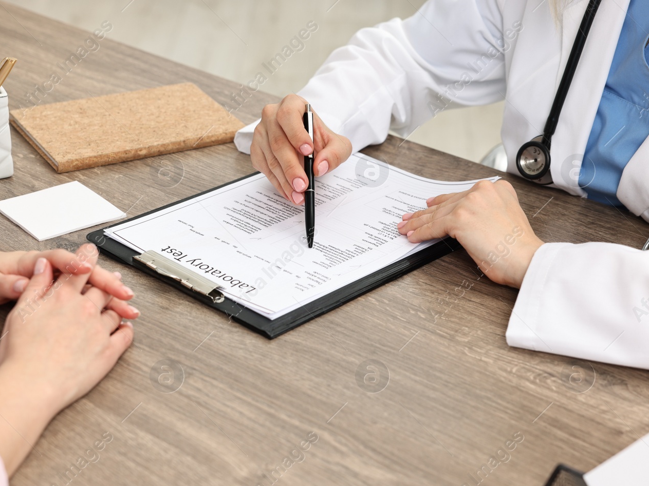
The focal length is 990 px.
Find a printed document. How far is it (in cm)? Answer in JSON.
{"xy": [276, 232], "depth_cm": 87.9}
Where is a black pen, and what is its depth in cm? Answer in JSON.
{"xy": [310, 183], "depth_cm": 90.1}
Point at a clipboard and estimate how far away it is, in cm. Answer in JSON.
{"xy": [245, 313], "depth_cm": 77.9}
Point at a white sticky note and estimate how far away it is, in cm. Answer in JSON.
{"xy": [58, 210], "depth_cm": 89.1}
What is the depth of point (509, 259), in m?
0.839
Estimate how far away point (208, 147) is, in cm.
103.6
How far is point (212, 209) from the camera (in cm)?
90.4
